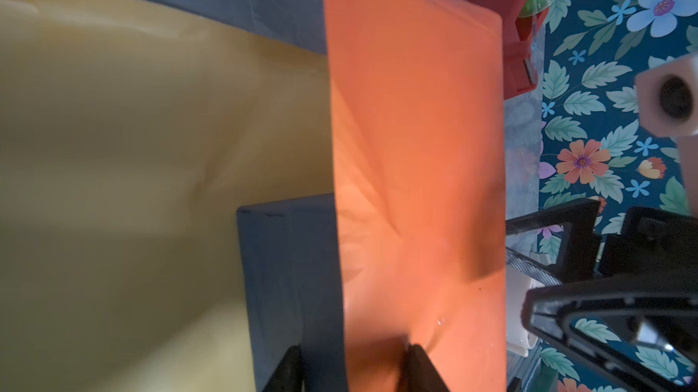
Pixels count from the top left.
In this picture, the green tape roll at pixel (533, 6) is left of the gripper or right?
Confirmed: right.
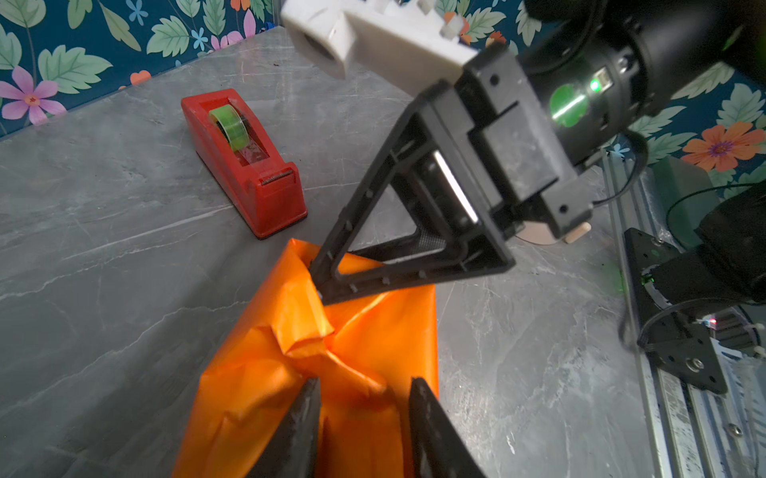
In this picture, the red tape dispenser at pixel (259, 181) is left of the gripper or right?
Confirmed: left.
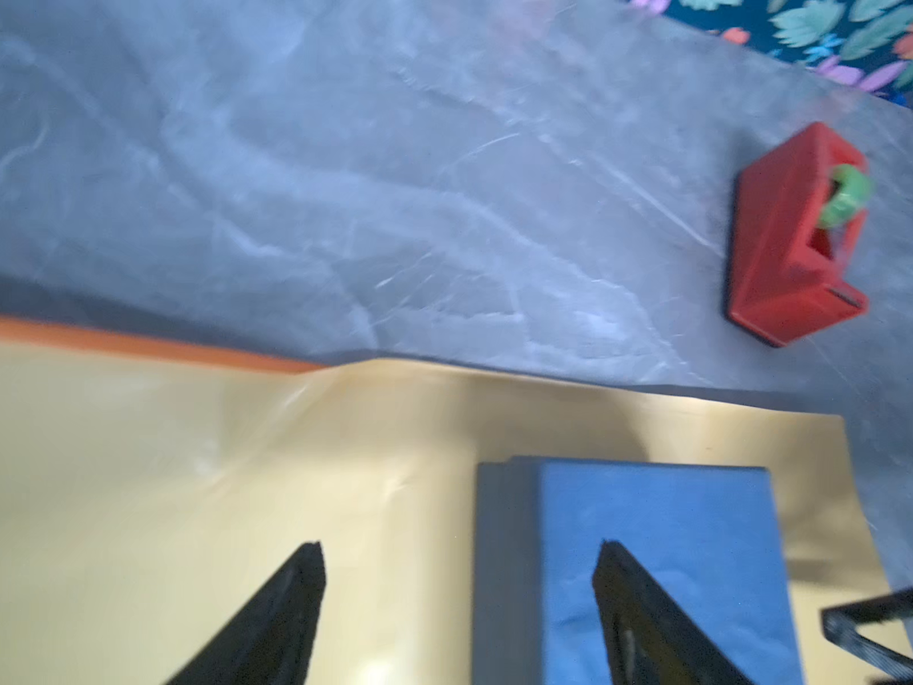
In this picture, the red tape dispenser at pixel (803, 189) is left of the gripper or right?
Confirmed: right.
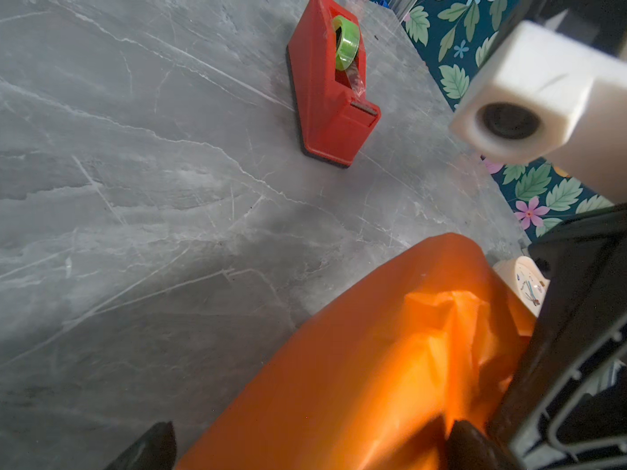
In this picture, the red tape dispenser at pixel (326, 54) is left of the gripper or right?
Confirmed: right.
